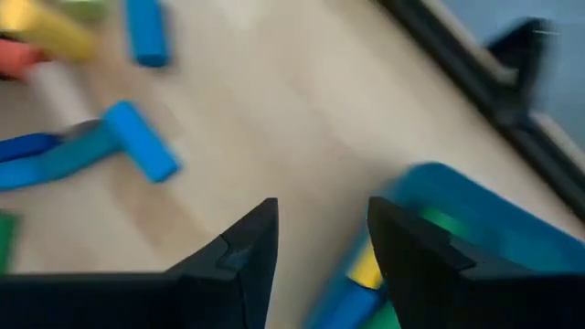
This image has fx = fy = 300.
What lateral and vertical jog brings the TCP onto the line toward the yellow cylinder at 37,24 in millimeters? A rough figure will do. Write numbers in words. left by one hundred ninety-eight millimetres, up by seventy-five millimetres
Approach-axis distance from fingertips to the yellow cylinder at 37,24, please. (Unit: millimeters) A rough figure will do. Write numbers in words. one hundred forty-four millimetres
